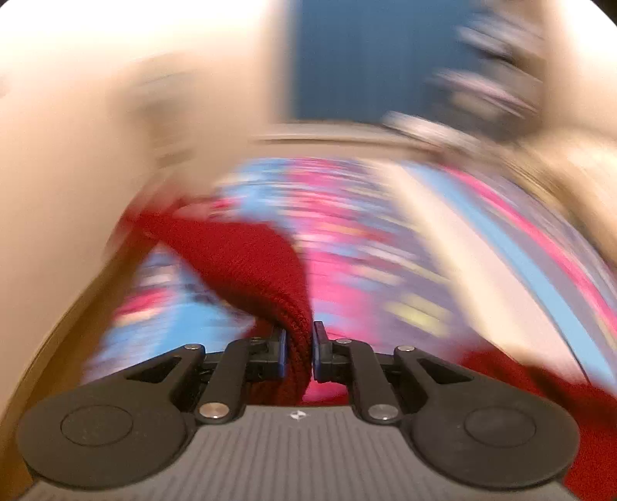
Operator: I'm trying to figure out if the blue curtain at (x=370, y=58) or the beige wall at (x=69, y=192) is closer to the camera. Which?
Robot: the beige wall
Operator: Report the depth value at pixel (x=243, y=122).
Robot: about 1.64 metres
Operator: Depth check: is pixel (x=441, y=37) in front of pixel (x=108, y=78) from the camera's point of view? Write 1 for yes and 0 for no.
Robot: 0
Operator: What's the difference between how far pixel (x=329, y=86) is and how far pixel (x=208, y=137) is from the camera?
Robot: about 0.37 metres
